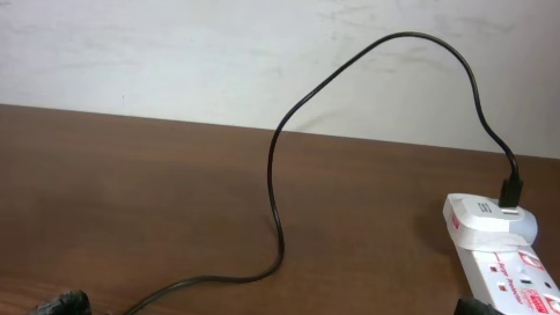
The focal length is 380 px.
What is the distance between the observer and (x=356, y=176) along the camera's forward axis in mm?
509

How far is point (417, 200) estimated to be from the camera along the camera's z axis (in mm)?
463

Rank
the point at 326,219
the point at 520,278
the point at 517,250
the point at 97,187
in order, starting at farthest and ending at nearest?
the point at 97,187 > the point at 326,219 > the point at 517,250 > the point at 520,278

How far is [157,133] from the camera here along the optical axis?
601mm

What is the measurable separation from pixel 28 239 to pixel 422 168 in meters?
0.492

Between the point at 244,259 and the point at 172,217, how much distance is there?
4.13 inches

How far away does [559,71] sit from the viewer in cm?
54.1

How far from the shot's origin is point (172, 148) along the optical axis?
0.557m

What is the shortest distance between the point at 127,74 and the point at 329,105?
0.337m

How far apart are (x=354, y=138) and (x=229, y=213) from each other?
28.5 cm

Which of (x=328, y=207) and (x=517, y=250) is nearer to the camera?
(x=517, y=250)

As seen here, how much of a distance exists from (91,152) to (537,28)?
64.4 cm

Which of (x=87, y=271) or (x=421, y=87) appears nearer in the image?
(x=87, y=271)

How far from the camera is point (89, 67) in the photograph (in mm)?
629

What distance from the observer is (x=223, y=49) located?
58.9 cm

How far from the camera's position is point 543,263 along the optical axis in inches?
14.63

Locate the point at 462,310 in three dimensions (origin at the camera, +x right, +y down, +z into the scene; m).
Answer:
(0.044, 0.037, 0.090)

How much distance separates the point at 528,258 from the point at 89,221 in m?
0.430

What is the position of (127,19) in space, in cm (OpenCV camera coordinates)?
(-23.6, -21.4, 58.6)

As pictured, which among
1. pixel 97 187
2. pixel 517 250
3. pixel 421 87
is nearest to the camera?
pixel 517 250

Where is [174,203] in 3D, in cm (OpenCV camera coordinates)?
(-12.2, 5.3, 43.0)

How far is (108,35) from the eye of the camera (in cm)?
60.1

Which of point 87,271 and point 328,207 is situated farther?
point 328,207
